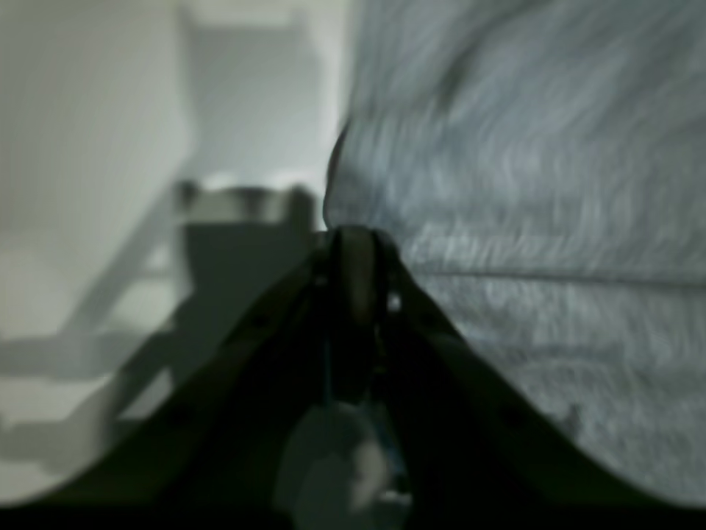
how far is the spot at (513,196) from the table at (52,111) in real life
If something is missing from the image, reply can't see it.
168 mm
